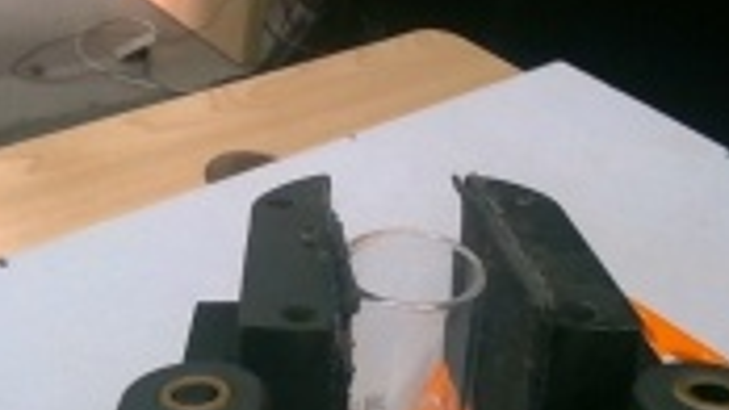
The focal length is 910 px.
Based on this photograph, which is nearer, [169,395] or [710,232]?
[169,395]

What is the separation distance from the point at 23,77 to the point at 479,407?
1.87m

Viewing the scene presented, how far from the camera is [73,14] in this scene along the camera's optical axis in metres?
2.07

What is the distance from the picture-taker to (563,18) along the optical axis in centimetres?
137.2

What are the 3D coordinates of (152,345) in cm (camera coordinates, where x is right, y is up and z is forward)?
(-7.9, -5.2, 33.1)

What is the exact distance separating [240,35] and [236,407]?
6.322 feet

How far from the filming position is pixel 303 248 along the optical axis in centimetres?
9.0

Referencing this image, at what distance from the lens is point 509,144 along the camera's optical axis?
0.51 metres

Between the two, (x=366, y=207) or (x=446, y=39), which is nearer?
(x=366, y=207)

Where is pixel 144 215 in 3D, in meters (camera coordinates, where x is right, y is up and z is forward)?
(-0.097, -0.005, 0.395)

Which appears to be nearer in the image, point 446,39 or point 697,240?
point 697,240

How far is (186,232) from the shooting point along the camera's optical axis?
39.1 centimetres

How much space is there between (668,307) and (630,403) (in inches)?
14.15

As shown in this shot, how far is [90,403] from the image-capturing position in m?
0.30

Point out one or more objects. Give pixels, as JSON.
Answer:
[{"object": "clear glass tube", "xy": [395, 370]}]

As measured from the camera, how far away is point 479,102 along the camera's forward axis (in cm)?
54.8

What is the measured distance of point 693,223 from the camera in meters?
0.48

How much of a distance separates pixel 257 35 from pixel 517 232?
1.88 m
